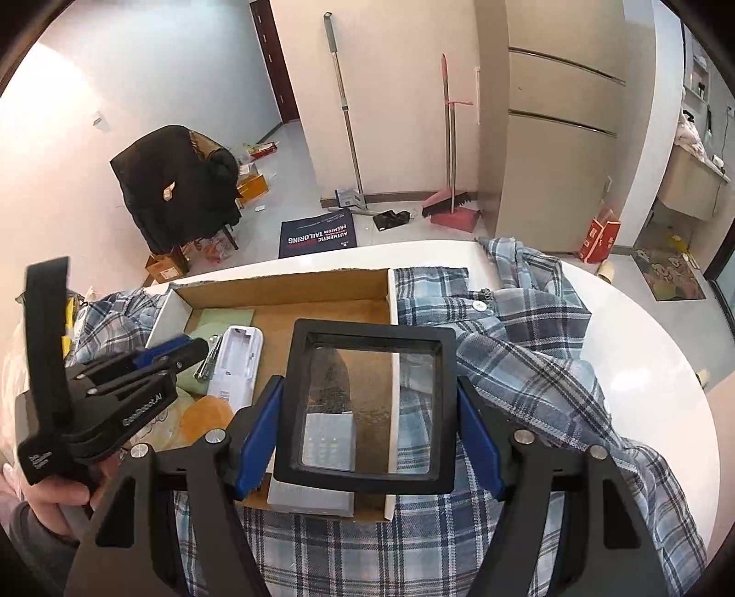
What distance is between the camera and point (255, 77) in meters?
2.534

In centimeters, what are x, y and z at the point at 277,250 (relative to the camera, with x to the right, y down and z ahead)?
(-50.0, -31.5, 152.0)

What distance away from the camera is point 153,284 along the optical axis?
61.63 inches

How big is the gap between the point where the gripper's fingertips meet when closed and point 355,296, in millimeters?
133

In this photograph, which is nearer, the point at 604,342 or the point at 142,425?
the point at 142,425

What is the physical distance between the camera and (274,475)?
0.093 m

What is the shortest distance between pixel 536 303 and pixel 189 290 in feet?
1.099

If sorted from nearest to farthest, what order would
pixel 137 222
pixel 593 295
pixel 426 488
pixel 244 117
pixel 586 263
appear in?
pixel 426 488, pixel 593 295, pixel 137 222, pixel 586 263, pixel 244 117

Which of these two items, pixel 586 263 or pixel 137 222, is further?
pixel 586 263

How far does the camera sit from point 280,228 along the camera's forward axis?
5.441 feet

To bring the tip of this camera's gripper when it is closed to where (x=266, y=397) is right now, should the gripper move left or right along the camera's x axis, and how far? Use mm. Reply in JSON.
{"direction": "left", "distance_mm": 38}

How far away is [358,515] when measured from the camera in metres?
0.132

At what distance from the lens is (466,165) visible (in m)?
1.336

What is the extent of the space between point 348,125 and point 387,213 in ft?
1.788

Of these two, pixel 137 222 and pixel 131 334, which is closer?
pixel 131 334

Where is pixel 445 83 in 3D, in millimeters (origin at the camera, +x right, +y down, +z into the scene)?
(326, -917, 856)

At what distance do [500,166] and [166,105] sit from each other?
96.53 inches

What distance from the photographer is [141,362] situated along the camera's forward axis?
0.534ft

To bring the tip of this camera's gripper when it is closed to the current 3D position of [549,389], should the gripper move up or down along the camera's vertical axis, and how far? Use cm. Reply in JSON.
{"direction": "down", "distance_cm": 2.1}

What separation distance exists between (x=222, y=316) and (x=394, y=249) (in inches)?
7.94

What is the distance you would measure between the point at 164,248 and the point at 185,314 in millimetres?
1360

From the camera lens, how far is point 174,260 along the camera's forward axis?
1454mm

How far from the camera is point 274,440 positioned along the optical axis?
0.095 m

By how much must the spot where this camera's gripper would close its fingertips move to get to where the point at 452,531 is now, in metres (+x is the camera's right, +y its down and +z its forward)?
(0.057, 0.114, 0.010)

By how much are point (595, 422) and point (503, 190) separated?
111.3cm

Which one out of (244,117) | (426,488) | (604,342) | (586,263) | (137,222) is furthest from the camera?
(244,117)

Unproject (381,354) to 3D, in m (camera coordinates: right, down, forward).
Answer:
(0.006, 0.020, 0.119)
